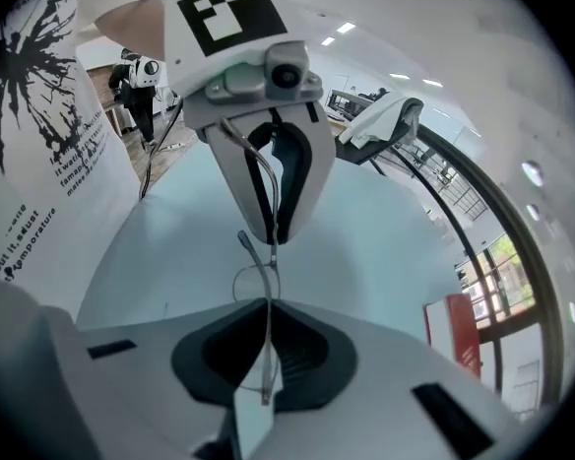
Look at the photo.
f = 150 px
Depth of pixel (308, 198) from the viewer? 12 cm
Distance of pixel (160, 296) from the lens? 13 cm
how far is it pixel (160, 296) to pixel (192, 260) 6 cm
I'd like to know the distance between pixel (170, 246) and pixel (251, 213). 14 cm
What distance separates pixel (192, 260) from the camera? 16 cm
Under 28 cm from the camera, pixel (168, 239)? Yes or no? Yes
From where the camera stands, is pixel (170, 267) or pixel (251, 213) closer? Pixel (251, 213)
